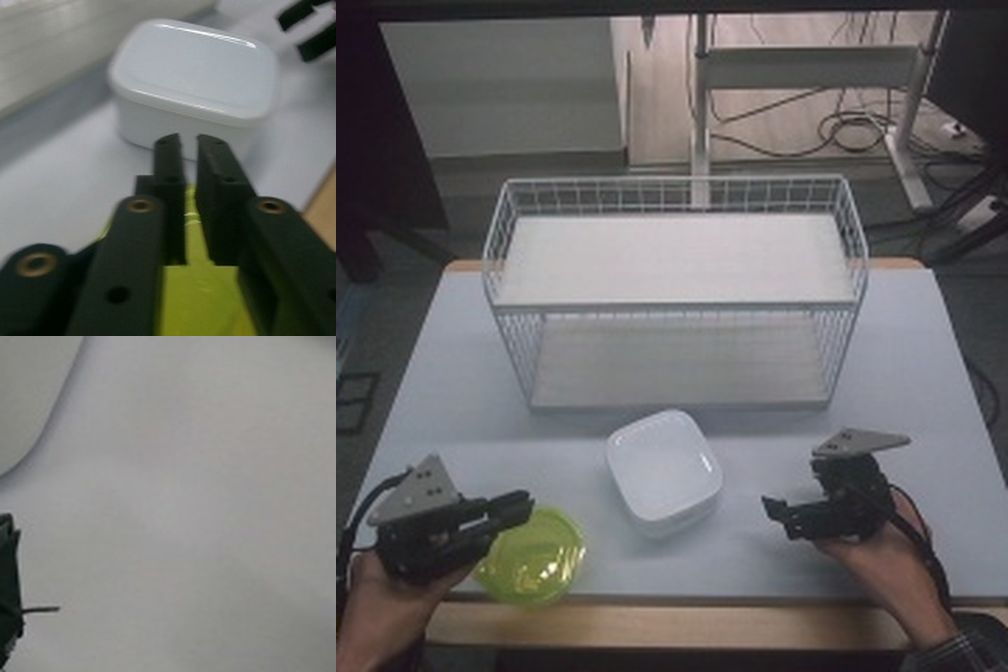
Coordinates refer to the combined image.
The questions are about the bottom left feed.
What depth would a depth sensor at the camera report for the surface at x=282, y=483 (inches)? Answer in JSON. -> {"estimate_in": 6.2}
camera to the surface at x=11, y=378 distance pls
Give it in inches. Answer in JSON. -> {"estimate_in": 6.0}
depth of the surface at x=126, y=553
Give it in inches. Answer in JSON. -> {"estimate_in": 6.1}
whats closer to the camera the surface at x=194, y=657 or the surface at x=259, y=402
Answer in JSON. -> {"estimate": "surface at x=194, y=657"}
